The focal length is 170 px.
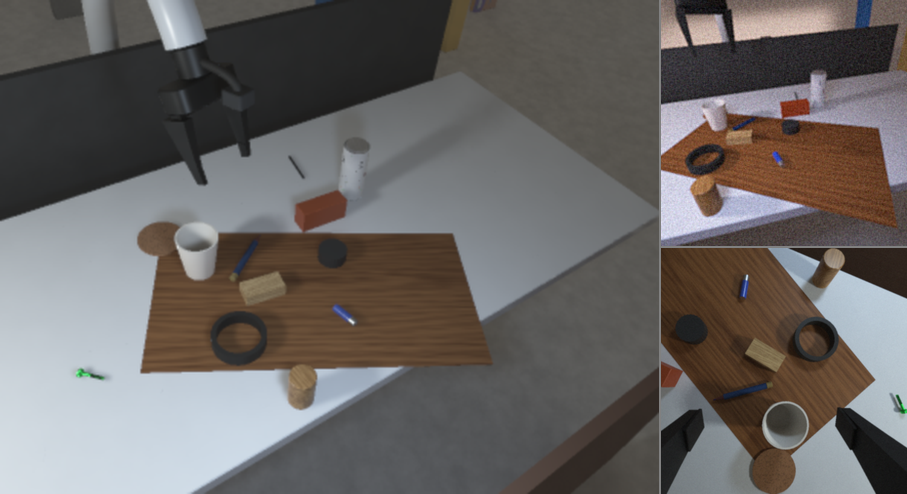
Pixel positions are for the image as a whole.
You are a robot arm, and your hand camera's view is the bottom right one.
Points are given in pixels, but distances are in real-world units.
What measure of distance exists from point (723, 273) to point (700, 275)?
50 mm

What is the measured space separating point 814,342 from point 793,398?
0.134 meters

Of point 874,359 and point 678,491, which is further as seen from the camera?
point 874,359

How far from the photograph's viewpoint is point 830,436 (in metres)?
0.372

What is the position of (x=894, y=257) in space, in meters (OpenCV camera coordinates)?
(0.376, -0.388, 0.614)

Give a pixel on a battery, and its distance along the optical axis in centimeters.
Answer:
(744, 287), 35.3 centimeters

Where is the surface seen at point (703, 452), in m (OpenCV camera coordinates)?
(-0.161, 0.163, 0.326)

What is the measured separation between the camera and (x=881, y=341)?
410mm

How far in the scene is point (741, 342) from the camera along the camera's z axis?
35.6 cm

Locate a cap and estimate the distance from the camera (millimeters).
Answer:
(691, 329), 317 millimeters

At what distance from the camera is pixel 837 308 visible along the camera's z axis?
399 millimetres

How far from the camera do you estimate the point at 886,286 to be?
744mm

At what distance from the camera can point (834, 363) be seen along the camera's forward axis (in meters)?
0.387

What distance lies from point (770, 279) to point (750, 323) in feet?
0.366

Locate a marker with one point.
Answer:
(745, 391)

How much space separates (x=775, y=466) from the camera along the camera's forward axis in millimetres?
343

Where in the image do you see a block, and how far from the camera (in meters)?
[765, 355], 0.340 meters

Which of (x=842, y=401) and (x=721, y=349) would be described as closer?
(x=721, y=349)

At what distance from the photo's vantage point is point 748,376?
353 millimetres

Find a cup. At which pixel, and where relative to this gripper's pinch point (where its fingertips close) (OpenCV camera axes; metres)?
[785, 425], offset (0.013, 0.079, 0.232)

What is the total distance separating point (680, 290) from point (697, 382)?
0.663ft

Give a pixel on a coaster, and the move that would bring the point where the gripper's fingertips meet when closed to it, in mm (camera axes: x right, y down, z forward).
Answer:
[773,471], offset (-10, 170, 221)
